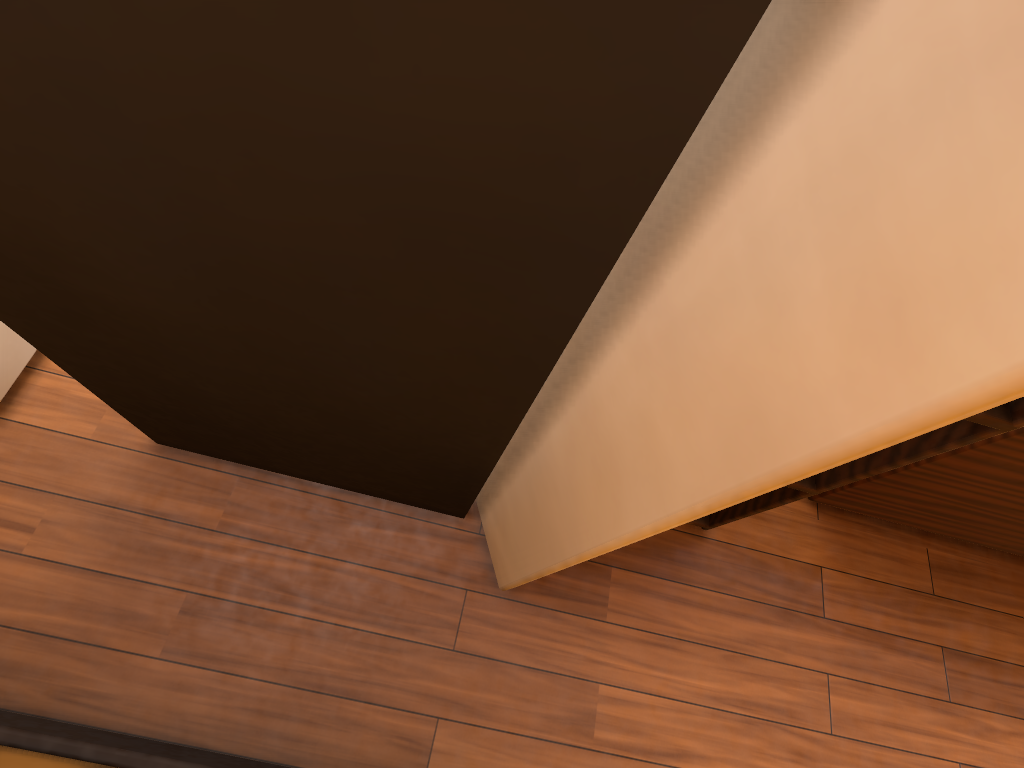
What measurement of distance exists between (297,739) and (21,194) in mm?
1147

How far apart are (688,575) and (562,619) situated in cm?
38.2

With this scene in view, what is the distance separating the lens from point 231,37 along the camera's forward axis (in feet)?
1.069

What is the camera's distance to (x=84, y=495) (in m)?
1.269

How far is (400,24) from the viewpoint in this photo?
299 millimetres

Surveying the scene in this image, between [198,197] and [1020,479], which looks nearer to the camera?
[198,197]

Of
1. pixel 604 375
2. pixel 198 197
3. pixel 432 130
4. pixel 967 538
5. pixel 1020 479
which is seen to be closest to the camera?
pixel 432 130

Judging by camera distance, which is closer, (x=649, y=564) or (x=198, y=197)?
(x=198, y=197)

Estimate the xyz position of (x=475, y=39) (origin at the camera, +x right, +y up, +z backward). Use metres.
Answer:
(-0.020, 0.192, -0.298)

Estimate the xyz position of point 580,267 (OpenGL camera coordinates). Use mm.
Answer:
(58, 98, -448)

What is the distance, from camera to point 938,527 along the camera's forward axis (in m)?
1.620

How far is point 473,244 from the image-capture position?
1.473ft

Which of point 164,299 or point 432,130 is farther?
point 164,299

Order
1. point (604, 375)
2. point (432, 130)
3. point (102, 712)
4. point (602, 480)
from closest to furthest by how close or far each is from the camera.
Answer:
1. point (432, 130)
2. point (604, 375)
3. point (602, 480)
4. point (102, 712)

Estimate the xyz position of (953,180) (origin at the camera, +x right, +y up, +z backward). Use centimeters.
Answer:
(19.3, 8.9, -23.3)

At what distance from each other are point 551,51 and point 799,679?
5.421ft

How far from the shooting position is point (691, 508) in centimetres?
47.2

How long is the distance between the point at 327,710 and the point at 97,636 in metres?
0.523

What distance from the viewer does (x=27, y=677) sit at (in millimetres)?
1110

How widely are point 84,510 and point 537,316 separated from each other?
1.316 metres

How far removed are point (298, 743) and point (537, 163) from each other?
130.7cm

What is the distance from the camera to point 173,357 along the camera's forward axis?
0.809m

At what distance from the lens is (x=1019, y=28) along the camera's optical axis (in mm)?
203
